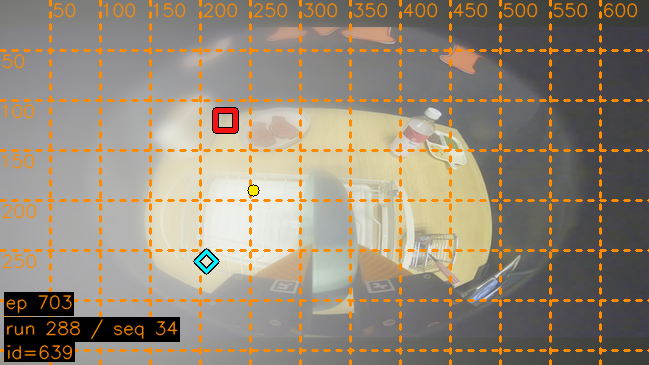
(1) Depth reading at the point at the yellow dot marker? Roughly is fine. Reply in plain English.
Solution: Somewhere near 33 cm.
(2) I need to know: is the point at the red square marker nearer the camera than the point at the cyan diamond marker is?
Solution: Nope
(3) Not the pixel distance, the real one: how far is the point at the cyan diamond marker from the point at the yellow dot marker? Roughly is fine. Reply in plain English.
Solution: They're about 23 cm apart.
